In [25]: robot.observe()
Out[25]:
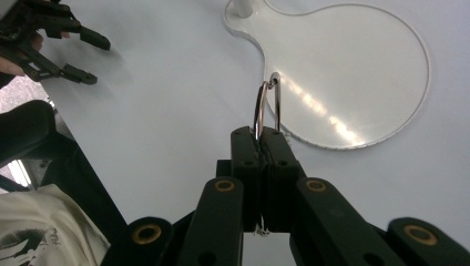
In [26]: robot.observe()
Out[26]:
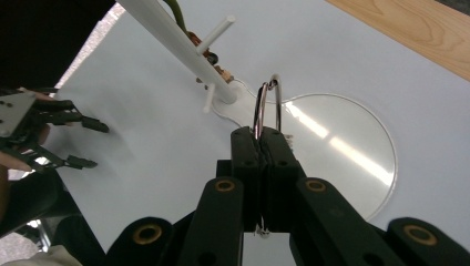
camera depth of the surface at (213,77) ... 26.6 cm
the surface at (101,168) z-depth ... 40.7 cm
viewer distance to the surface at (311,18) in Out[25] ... 28.5 cm
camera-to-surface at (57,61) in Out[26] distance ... 119.3 cm
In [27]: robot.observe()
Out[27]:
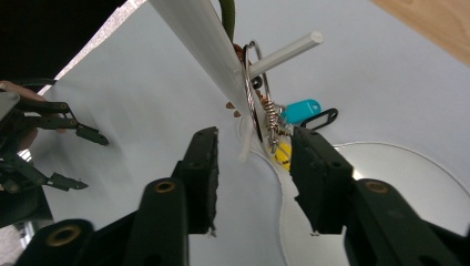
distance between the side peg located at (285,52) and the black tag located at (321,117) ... 15.7 cm
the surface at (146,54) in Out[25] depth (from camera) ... 35.8 cm
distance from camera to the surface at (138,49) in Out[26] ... 43.0 cm
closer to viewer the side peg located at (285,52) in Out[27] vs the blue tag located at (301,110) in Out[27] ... The side peg
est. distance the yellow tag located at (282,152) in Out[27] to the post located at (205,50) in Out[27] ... 16.0 cm
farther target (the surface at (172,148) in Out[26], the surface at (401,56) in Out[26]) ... The surface at (172,148) in Out[26]
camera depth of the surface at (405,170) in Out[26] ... 27.1 cm
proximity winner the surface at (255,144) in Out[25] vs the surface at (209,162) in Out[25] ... The surface at (255,144) in Out[25]
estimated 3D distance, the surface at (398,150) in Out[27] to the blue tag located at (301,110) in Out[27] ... 9.9 cm
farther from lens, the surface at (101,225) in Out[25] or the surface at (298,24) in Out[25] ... The surface at (101,225) in Out[25]
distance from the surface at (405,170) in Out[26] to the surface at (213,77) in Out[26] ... 24.0 cm
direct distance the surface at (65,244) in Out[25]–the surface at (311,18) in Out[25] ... 50.4 cm
